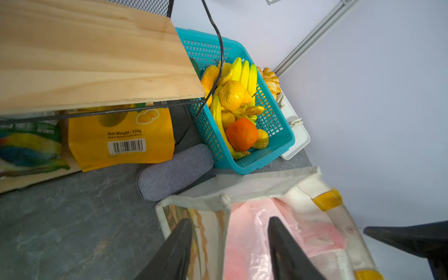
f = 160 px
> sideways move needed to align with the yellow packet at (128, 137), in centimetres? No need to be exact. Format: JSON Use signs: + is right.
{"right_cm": -14}
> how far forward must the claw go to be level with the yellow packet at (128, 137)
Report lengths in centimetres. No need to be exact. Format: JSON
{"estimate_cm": 15}
